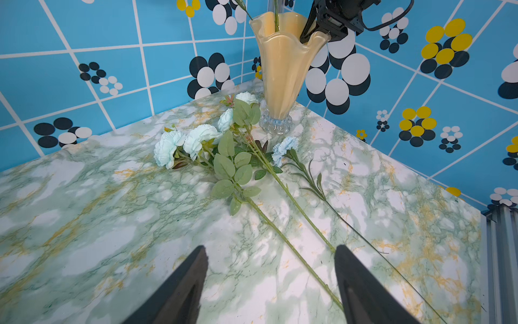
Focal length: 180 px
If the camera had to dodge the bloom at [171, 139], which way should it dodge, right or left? right
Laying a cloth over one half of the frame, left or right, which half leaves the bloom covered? left
